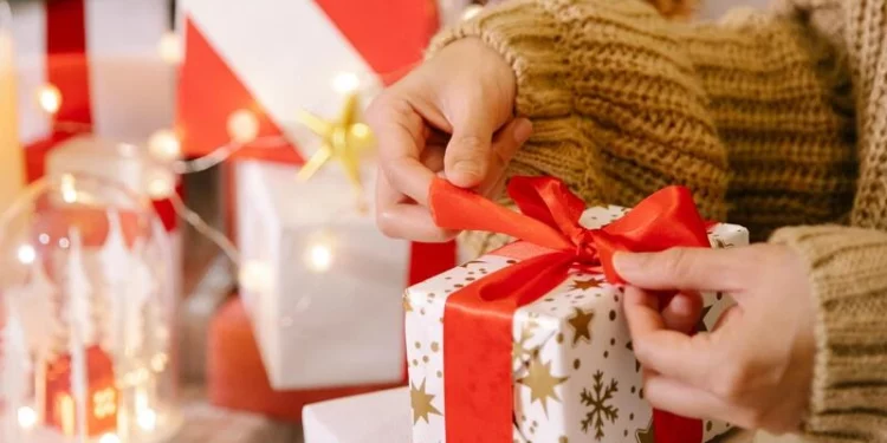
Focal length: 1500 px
Q: Hey, how wide's the white wrapped present near (317, 279)?
A: About 13.5 centimeters.
Q: What's the distance from my viewpoint to the ribbon tail near (487, 216)?
A: About 71.1 centimeters.
